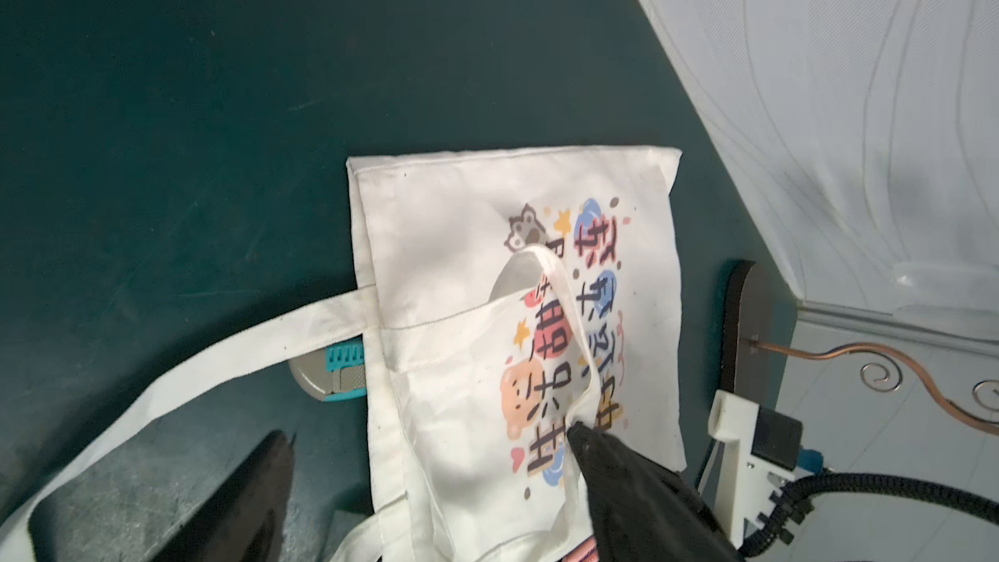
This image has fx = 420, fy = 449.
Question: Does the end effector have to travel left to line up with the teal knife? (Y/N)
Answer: Y

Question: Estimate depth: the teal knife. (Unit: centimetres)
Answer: 26.0 cm

